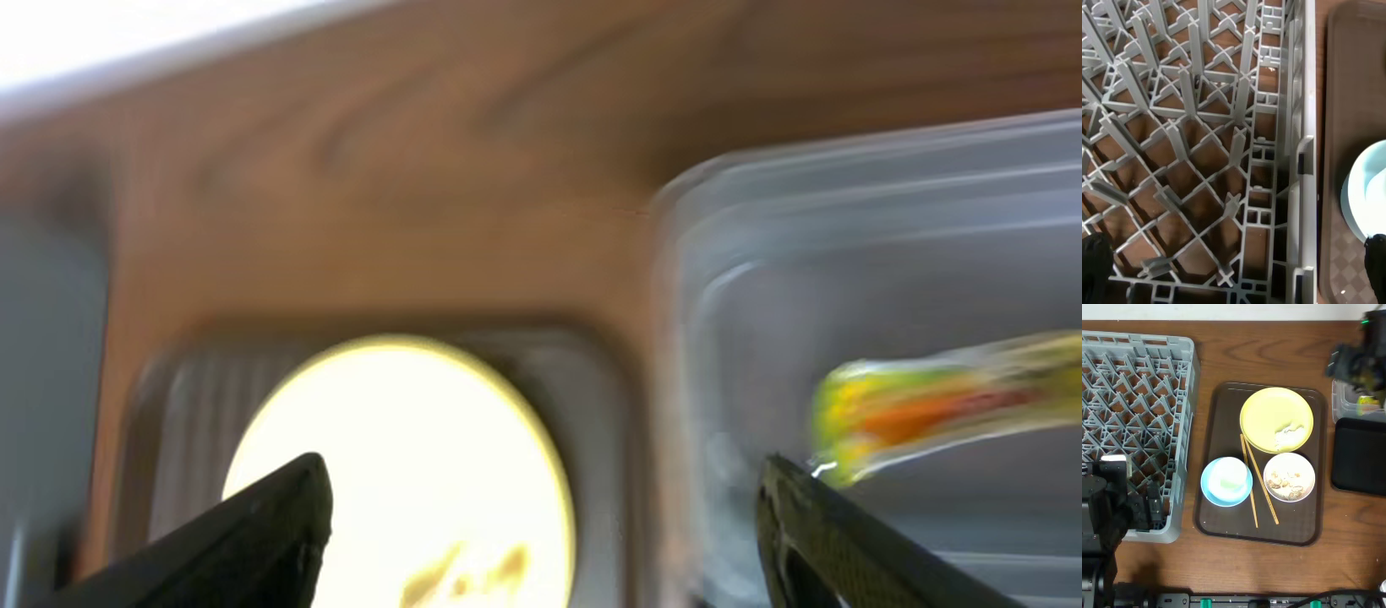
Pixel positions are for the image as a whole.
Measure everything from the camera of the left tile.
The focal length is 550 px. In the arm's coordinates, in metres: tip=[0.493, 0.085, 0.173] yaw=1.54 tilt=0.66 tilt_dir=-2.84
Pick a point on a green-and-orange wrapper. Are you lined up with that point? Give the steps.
Green-and-orange wrapper: pixel (947, 398)
Where the gripper would land if lowered vertically: (627, 441)
Gap right in the image ≈ 0.129 m
Gap up in the image ≈ 0.021 m
Image right, in the arm's axes = (cos(yaw), sin(yaw)) = (cos(1.54), sin(1.54)) = (0.031, 1.000)
Image up, in the arm's axes = (-sin(yaw), cos(yaw)) = (-1.000, 0.031)
Move = gap right × image right + gap up × image up = 0.129 × (0.031, 1.000) + 0.021 × (-1.000, 0.031) = (-0.017, 0.130) m
Goal = tip + move = (0.493, 0.085) + (-0.017, 0.130) = (0.476, 0.215) m
Distance to move = √((-0.017)² + 0.130²) = 0.131 m
Lined up (within 0.02 m)? 0.131 ≥ 0.02, so no
